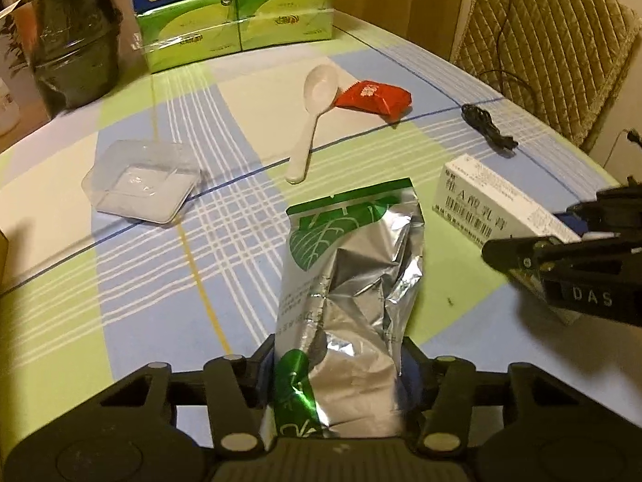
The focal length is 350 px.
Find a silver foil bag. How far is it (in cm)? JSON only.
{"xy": [354, 251], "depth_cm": 14.1}
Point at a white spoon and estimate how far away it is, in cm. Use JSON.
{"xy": [320, 86], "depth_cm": 30.8}
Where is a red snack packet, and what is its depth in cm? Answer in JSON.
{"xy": [388, 100], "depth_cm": 28.3}
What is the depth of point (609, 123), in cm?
57.5
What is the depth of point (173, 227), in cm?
21.5
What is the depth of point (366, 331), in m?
0.125
